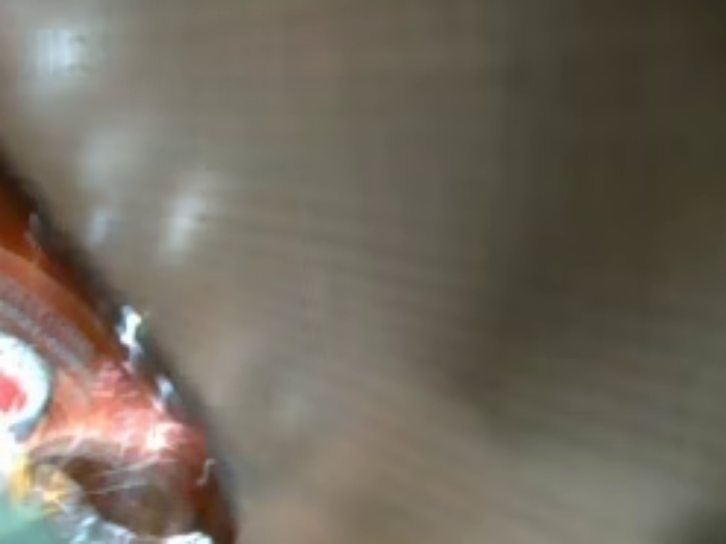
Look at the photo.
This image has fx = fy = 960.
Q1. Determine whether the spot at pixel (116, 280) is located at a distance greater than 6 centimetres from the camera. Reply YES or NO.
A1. YES.

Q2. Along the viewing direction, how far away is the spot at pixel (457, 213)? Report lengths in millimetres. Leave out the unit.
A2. 65

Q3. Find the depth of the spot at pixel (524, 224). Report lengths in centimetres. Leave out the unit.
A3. 6.2

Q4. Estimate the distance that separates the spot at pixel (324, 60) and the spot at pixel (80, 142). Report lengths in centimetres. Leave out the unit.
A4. 5.8

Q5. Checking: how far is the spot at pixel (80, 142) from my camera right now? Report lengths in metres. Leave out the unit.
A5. 0.113

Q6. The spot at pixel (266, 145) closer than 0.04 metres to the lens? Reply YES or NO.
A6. NO.

